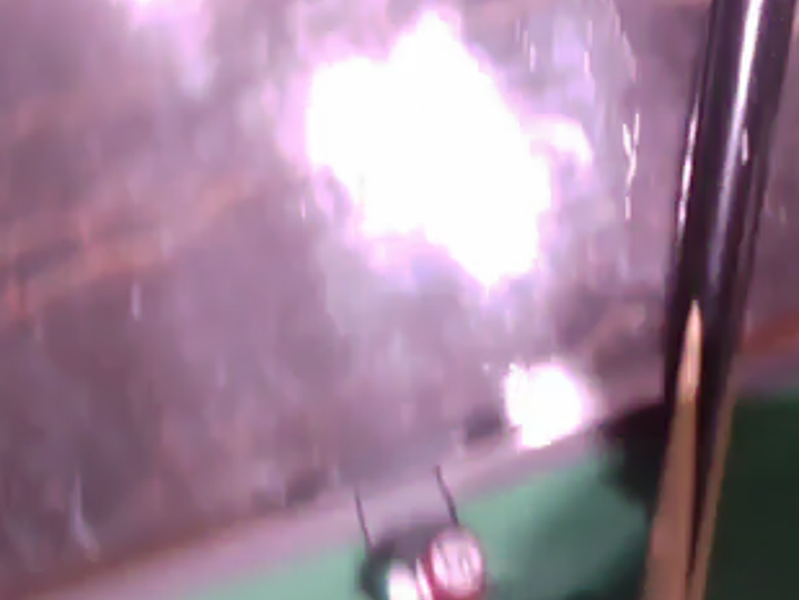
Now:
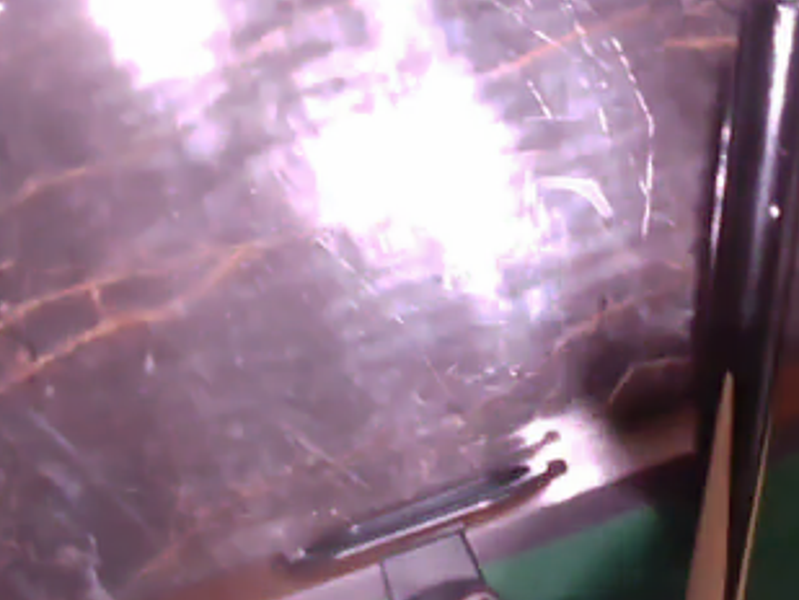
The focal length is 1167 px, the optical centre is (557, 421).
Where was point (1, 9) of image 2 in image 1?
out of view
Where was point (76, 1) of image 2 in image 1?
out of view
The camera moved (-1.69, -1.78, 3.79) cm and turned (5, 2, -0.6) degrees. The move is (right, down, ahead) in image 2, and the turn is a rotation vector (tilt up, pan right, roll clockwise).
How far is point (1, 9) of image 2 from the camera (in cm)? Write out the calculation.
In image 1: out of view, so can't triangulate
Depth ≈ 31.6 cm
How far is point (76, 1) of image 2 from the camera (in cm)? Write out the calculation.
In image 1: out of view, so can't triangulate
Depth ≈ 31.7 cm
